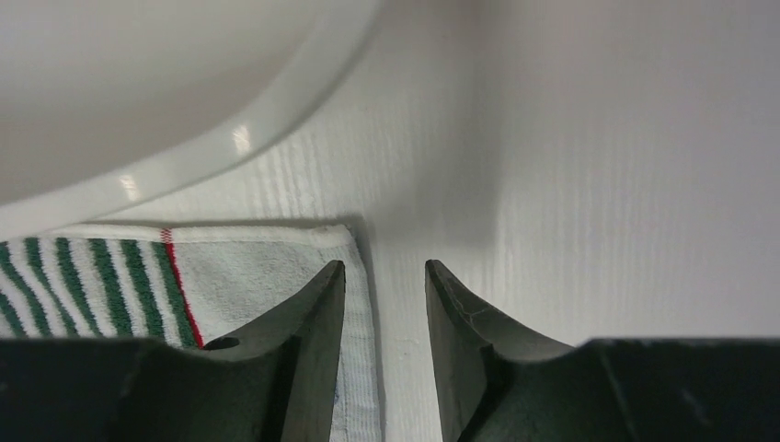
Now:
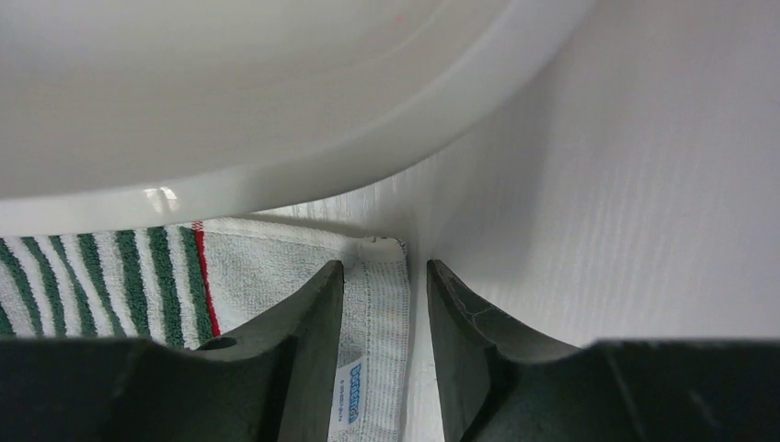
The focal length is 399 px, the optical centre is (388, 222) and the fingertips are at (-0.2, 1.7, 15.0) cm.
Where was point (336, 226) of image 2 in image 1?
[289, 221]
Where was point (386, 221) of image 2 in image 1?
[334, 209]
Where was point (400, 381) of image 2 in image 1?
[371, 359]
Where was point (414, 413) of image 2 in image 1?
[390, 391]
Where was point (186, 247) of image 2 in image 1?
[159, 260]
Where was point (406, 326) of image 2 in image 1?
[367, 305]
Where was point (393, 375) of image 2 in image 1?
[363, 354]
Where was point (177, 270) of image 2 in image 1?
[154, 283]
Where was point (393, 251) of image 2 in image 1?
[342, 236]
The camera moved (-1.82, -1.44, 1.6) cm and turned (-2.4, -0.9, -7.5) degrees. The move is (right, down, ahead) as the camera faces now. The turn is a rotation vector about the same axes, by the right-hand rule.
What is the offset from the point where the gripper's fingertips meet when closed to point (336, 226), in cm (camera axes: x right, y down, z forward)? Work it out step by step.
Match in image 1: (289, 221)
Lens distortion: small
Corrected for the turn = (289, 221) rotated by (2.4, 0.9, 7.5) degrees = (298, 192)
Parallax in x = 298 − 336 = -38 px
Pixels from centre = 298 − 388 = -90 px
Depth = (focal length × move right − pixels from centre × move ahead) / parallax = (399 × (-1.82) − (-90) × 1.6) / (-38) = (-726.18 − (-144)) / (-38) = -582.18 / (-38) = 15.3 cm
Right of the camera = (x − centre x) × depth / focal length = (336 − 388) × 15.3 / 399 = -2.0 cm
Down from the camera = (y − centre y) × depth / focal length = (226 − 222) × 15.3 / 399 = 0.2 cm
From the fingertips = (right, down, depth) − fingertips = (-2.0, 0.2, 15.3) − (-0.2, 1.7, 15.0) = (-1.8, -1.5, 0.3) cm
Between the fingers? maybe
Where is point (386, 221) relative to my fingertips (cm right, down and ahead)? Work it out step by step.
Match in image 1: (334, 209)
Lens distortion: small
Corrected for the turn = (334, 209) rotated by (2.4, 0.9, 7.5) degrees = (343, 186)
Parallax in x = 343 − 386 = -43 px
Pixels from centre = 343 − 388 = -45 px
Depth = (focal length × move right − pixels from centre × move ahead) / parallax = (399 × (-1.82) − (-45) × 1.6) / (-43) = (-726.18 − (-72)) / (-43) = -654.18 / (-43) = 15.2 cm
Right of the camera = (x − centre x) × depth / focal length = (386 − 388) × 15.2 / 399 = -0.1 cm
Down from the camera = (y − centre y) × depth / focal length = (221 − 222) × 15.2 / 399 = 0.0 cm
From the fingertips = (right, down, depth) − fingertips = (-0.1, 0.0, 15.2) − (-0.2, 1.7, 15.0) = (0.1, -1.7, 0.2) cm
Between the fingers? maybe
